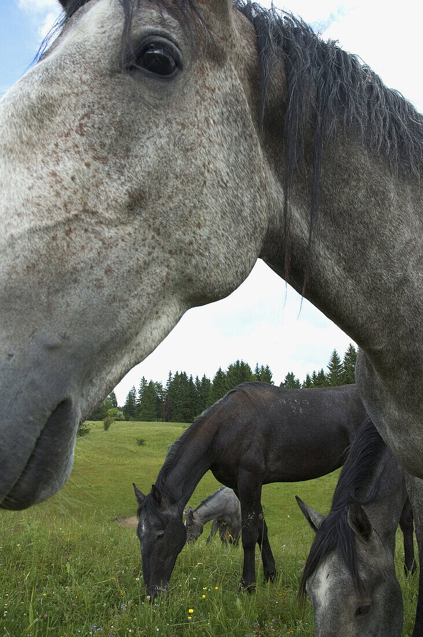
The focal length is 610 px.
### How far off is the grey horse with dark mane located at (247, 465) from whoever took this picture?
(A) 21.5 feet
(B) 14.0 feet
(C) 9.1 feet
(D) 6.0 feet
(B) 14.0 feet

